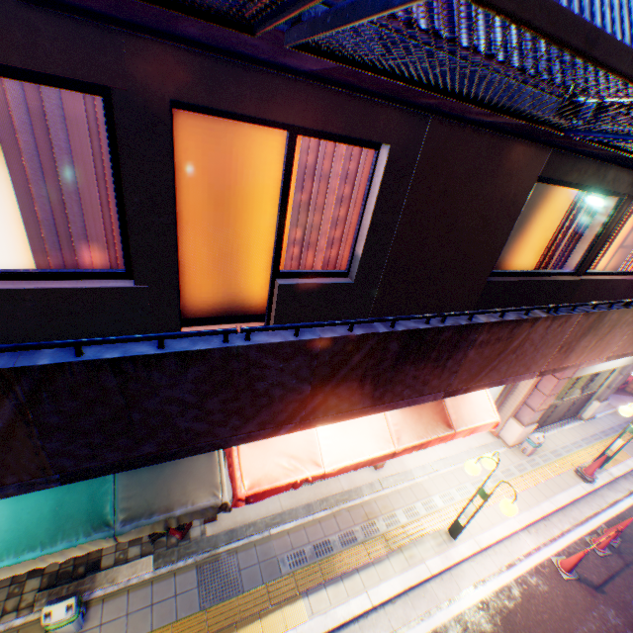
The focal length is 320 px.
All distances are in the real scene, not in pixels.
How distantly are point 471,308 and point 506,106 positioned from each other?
401 centimetres

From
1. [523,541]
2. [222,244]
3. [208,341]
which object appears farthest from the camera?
[523,541]

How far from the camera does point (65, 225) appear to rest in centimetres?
295

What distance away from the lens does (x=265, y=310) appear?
176 inches

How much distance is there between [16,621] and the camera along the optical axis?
4637mm

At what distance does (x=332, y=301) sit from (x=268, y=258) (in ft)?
3.33

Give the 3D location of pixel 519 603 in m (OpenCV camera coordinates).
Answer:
(3.95, 5.59, 6.16)

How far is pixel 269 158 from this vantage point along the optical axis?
11.3ft

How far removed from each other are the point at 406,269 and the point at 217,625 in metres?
6.24

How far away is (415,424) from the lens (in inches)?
220

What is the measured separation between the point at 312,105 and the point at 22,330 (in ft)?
11.3

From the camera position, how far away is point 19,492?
2.35 meters

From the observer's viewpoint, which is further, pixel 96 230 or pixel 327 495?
pixel 327 495

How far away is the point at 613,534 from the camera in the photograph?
7117 millimetres

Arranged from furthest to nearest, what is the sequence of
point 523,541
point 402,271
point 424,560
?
1. point 523,541
2. point 424,560
3. point 402,271

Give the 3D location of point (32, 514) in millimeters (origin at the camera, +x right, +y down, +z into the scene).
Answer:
(-3052, 2128, 3396)

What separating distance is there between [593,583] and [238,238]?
391 inches

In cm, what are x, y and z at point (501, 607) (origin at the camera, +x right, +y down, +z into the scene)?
(355, 557, 605)

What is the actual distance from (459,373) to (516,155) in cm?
295

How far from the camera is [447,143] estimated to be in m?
3.67

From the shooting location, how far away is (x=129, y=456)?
255 centimetres

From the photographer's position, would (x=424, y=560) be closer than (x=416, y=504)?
Yes
